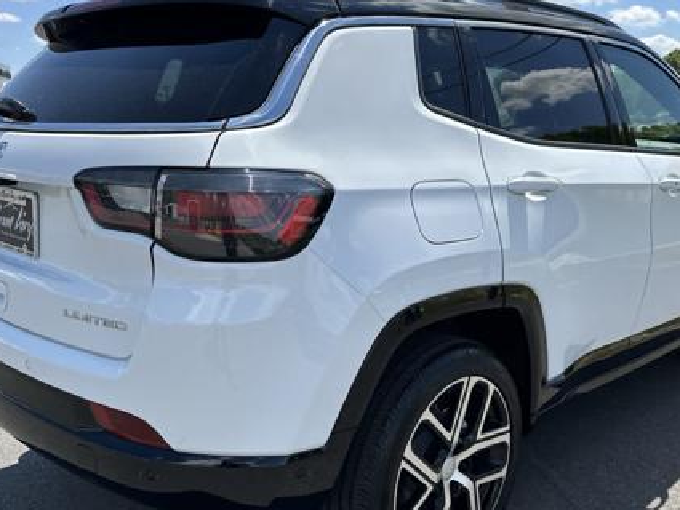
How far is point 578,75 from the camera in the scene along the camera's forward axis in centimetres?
313

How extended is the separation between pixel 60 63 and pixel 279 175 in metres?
1.16

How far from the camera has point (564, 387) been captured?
114 inches

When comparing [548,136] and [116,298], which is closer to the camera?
[116,298]

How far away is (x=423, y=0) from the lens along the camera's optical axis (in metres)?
2.51

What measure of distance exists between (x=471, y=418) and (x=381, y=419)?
502mm

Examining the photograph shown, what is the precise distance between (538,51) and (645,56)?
1084mm

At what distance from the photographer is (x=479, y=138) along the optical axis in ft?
7.96

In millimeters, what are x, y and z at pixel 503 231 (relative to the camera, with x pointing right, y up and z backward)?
(535, 78, -2416)

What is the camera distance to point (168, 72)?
2.18 meters

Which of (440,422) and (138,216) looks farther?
(440,422)

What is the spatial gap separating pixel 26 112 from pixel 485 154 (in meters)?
1.50

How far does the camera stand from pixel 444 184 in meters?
2.24

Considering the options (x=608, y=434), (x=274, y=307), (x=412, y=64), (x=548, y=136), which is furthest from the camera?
(x=608, y=434)

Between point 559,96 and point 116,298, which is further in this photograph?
point 559,96

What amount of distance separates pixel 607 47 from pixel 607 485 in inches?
78.1

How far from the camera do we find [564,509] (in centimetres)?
303

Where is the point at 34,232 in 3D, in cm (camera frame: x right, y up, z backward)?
(-90, 7, -219)

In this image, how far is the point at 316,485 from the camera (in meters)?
2.02

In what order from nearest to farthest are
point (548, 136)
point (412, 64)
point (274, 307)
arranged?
point (274, 307), point (412, 64), point (548, 136)

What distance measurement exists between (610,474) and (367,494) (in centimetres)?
170

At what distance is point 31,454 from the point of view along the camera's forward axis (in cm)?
339

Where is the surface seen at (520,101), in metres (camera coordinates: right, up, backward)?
(0.67, 0.56, -2.73)
